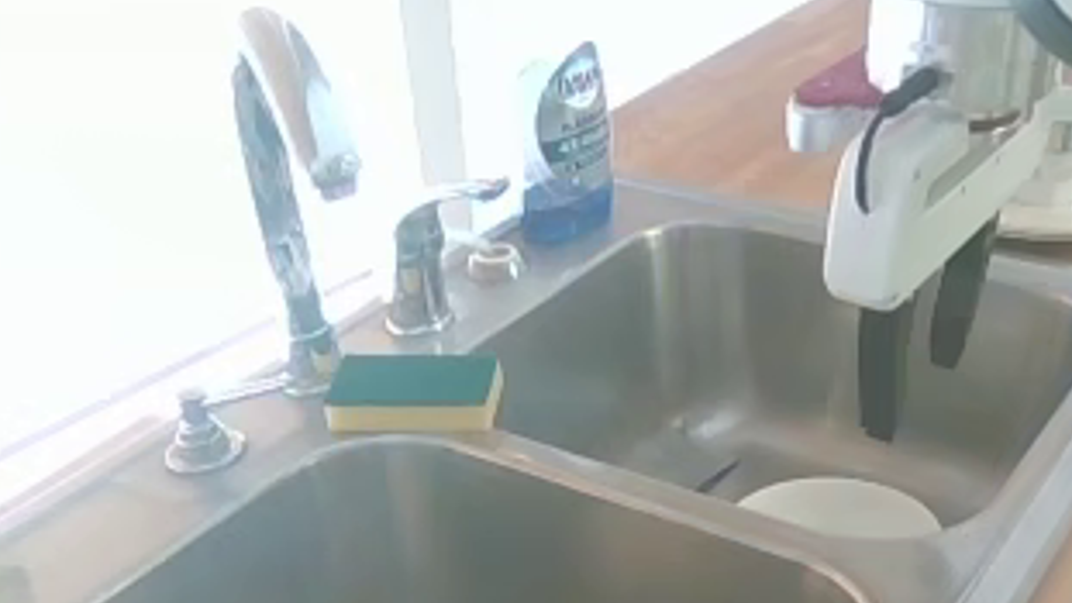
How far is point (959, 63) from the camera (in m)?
0.598
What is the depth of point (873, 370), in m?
0.684
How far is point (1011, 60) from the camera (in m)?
0.599
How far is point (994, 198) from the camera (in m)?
0.693
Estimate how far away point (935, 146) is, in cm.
60.0
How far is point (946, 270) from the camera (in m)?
0.742
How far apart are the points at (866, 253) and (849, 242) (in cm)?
0.9
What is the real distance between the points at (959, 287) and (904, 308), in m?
0.105
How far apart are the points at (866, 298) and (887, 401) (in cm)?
9.4
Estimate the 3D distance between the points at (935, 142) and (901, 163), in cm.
2.8
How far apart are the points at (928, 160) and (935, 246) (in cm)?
5.5
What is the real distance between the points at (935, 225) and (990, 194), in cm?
7.3
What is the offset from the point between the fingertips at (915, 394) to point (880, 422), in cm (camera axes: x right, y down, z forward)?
-2.5, 1.6, -3.8
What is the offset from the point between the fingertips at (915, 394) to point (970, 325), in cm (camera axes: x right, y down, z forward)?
3.2, -3.9, 0.9
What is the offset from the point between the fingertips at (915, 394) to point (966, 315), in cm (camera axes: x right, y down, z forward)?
3.0, -4.4, 0.5
